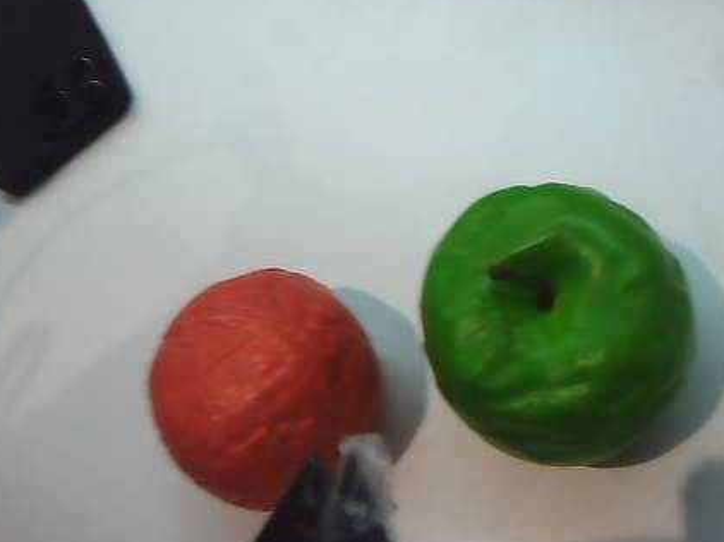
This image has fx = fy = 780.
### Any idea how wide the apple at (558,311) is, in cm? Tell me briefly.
About 7.4 centimetres across.

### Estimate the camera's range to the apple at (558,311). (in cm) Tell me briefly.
I'd say 21.1 centimetres.

